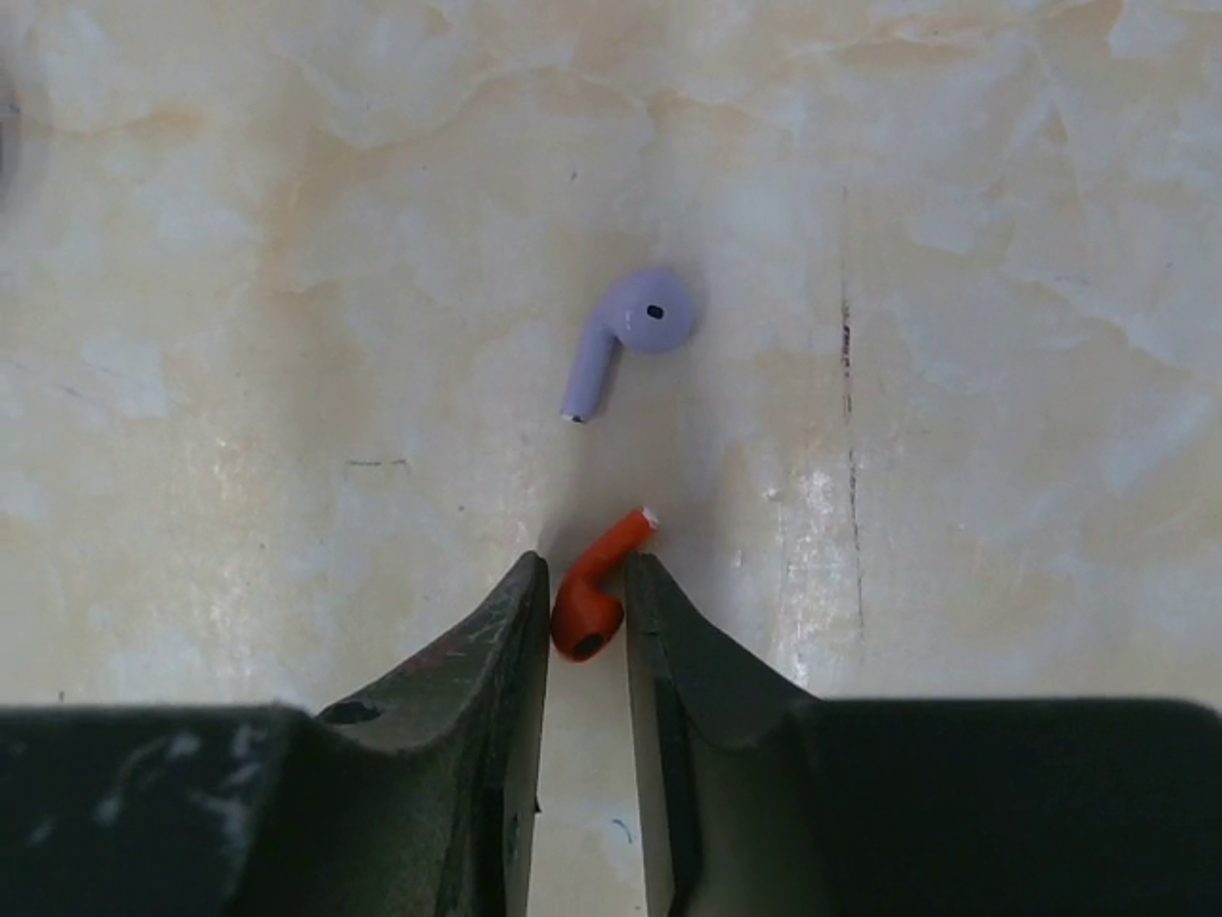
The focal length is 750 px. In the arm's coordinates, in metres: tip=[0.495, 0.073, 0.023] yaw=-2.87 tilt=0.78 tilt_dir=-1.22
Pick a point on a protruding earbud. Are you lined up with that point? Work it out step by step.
Protruding earbud: at (646, 314)
Where the gripper would land if lowered straight down: (592, 566)
Error right in the picture ≈ 0.010 m
Error up in the picture ≈ 0.048 m
Picture right, in the arm's axes = (cos(yaw), sin(yaw)) = (cos(-2.87), sin(-2.87)) = (-0.963, -0.268)
Picture up, in the arm's axes = (-sin(yaw), cos(yaw)) = (0.268, -0.963)
Move = error right × picture right + error up × picture up = 0.010 × (-0.963, -0.268) + 0.048 × (0.268, -0.963) = (0.003, -0.049) m
Target = tip + move = (0.495, 0.073) + (0.003, -0.049) = (0.498, 0.024) m
Length of the move = √(0.003² + (-0.049)²) = 0.049 m
Lined up (within 0.02 m)? 0.049 ≥ 0.02, so no
